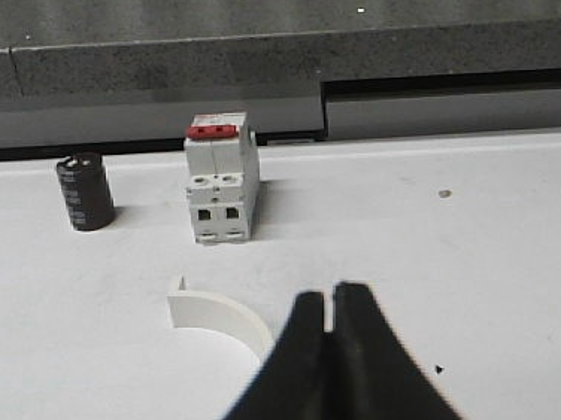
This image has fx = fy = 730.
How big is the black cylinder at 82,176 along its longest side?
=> around 53 millimetres
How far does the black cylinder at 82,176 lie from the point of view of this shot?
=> Maybe 484 millimetres.
